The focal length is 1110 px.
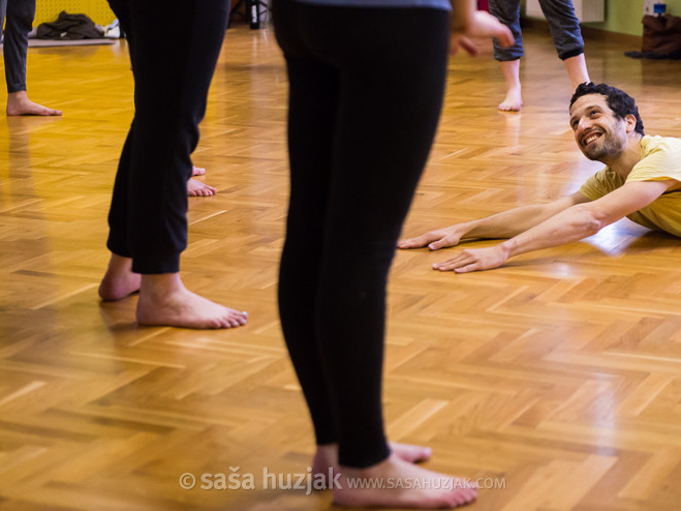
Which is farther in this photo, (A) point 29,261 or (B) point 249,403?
(A) point 29,261

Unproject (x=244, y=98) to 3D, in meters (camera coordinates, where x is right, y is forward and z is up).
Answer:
(-0.48, 5.55, 0.78)

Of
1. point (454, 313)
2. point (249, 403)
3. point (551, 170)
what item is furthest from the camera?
point (551, 170)

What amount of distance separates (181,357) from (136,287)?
43cm

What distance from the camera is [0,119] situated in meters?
4.96

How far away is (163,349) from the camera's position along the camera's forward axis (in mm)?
1973

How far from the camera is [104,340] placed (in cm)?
203

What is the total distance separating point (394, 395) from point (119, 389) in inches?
17.4

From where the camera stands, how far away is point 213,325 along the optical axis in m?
2.07

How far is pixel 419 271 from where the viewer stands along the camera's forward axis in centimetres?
246

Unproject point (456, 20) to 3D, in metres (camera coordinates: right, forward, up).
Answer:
(0.13, 1.21, 0.26)

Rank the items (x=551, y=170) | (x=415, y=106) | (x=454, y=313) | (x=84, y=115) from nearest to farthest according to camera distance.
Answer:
(x=415, y=106) < (x=454, y=313) < (x=551, y=170) < (x=84, y=115)

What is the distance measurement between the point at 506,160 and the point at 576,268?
130 centimetres

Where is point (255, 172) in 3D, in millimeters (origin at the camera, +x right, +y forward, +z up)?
(-278, 3637, 273)

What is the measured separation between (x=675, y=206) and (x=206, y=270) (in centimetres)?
113

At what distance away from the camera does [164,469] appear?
148 cm

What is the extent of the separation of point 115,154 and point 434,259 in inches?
72.4

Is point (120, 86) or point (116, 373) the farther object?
point (120, 86)

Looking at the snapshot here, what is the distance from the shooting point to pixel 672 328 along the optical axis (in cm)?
205

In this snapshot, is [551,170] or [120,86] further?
[120,86]

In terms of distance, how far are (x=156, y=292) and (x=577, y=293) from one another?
860 millimetres

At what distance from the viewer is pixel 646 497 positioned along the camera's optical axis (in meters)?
1.37

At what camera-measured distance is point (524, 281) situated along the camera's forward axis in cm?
238
